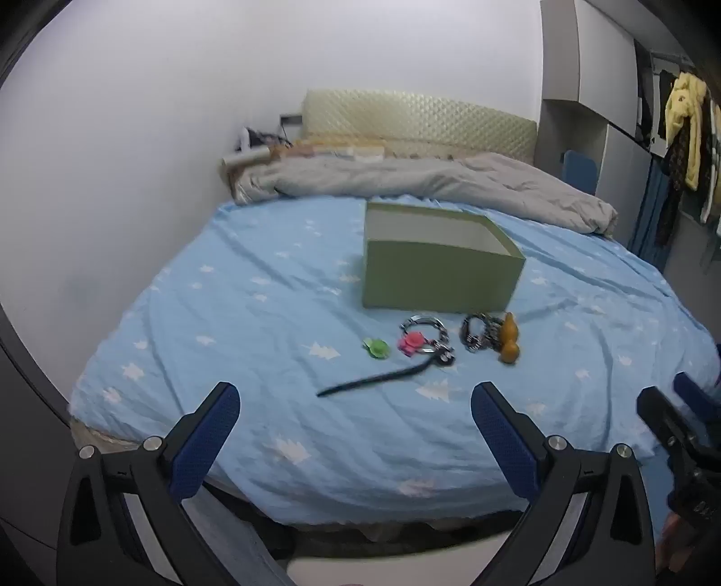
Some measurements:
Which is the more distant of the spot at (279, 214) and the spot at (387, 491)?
Farther: the spot at (279, 214)
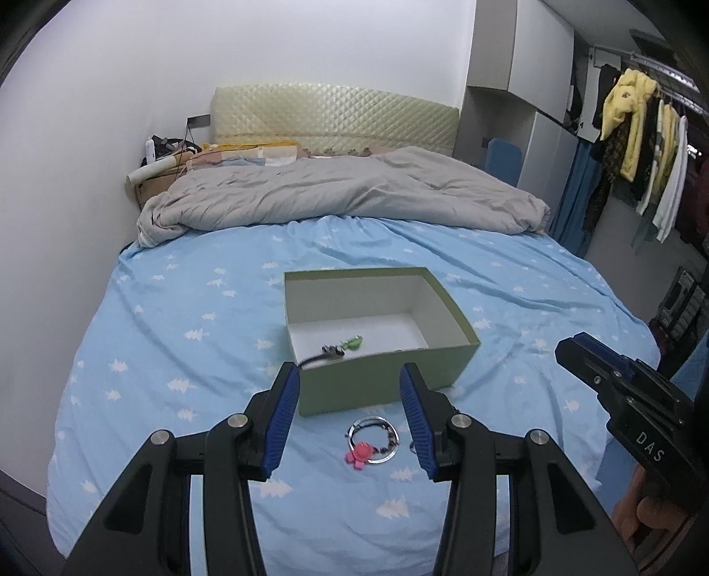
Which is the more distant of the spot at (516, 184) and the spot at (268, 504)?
Farther: the spot at (516, 184)
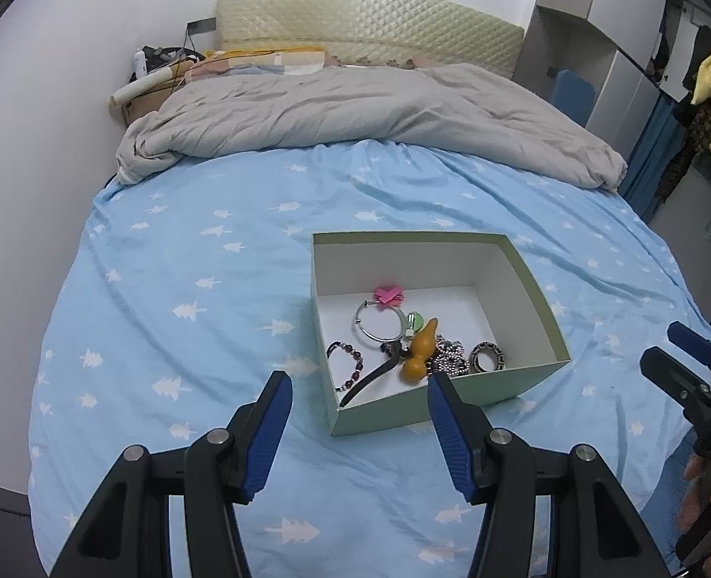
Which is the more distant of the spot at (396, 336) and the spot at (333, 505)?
Farther: the spot at (396, 336)
